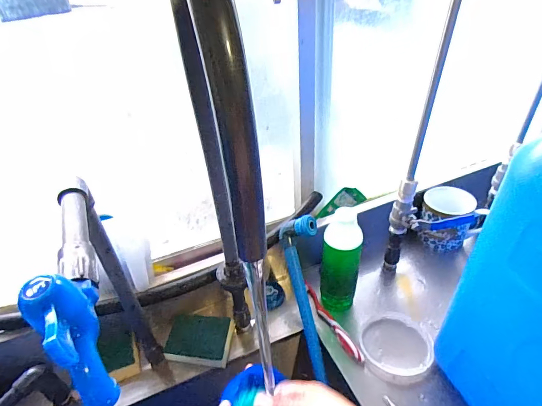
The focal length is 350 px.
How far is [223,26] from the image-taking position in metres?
0.161

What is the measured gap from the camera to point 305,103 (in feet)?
1.960

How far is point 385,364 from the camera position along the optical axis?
21.31 inches

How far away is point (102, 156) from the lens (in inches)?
36.80

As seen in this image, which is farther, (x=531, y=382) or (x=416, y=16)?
(x=416, y=16)

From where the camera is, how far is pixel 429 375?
519mm

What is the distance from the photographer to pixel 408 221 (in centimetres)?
59.2

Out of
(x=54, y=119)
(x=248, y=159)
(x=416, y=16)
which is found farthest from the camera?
(x=54, y=119)

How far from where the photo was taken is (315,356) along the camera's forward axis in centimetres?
57.5

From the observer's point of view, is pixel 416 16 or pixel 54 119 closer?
pixel 416 16

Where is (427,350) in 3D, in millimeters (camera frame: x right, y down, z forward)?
(241, 228, 548)

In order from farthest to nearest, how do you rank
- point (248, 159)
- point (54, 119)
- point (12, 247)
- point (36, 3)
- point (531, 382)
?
point (54, 119) > point (12, 247) > point (36, 3) > point (531, 382) > point (248, 159)

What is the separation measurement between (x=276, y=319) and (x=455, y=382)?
0.302 m

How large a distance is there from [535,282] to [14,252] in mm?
867

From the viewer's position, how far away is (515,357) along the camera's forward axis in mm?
368

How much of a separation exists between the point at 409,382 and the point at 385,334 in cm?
7.8

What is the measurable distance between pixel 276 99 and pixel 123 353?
1.616ft

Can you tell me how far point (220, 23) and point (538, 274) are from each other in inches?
13.62

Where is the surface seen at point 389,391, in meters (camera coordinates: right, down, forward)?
(0.172, 0.274, 0.513)

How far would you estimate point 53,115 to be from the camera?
0.827 meters

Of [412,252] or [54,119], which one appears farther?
[54,119]

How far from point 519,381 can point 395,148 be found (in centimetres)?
47.2

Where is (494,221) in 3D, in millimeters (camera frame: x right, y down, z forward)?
(230, 19, 367)
